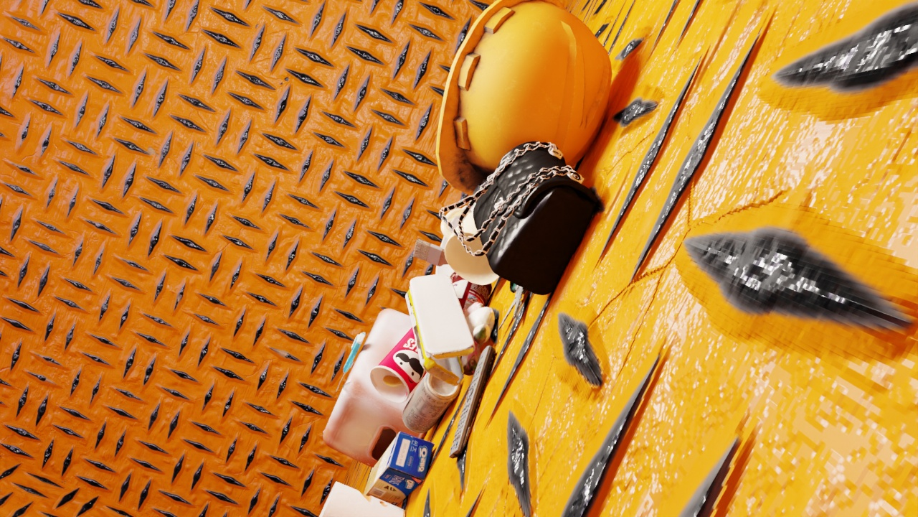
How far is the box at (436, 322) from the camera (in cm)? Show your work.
Edge pixels: (427, 275), (456, 384)
True size: about 15.1 cm
Size in pixels = sqrt((456 - 427)^2 + (384 - 275)^2) = 113 px
Focal length: about 660 px
Distance = focal length * true size / size in pixels = 660 * 15.1 / 113 = 88.2 cm
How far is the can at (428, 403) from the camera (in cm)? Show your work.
Edge pixels: (460, 380), (421, 433)
True size: about 9.8 cm
Size in pixels = sqrt((460 - 421)^2 + (433 - 380)^2) = 66 px
Distance = focal length * true size / size in pixels = 660 * 9.8 / 66 = 98.0 cm
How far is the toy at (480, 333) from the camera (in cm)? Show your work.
Edge pixels: (477, 302), (471, 374)
True size: about 9.7 cm
Size in pixels = sqrt((477 - 471)^2 + (374 - 302)^2) = 72 px
Distance = focal length * true size / size in pixels = 660 * 9.7 / 72 = 88.9 cm
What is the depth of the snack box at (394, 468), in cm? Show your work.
Edge pixels: (412, 436), (387, 502)
True size: about 10.4 cm
Size in pixels = sqrt((412 - 387)^2 + (502 - 436)^2) = 71 px
Distance = focal length * true size / size in pixels = 660 * 10.4 / 71 = 96.7 cm
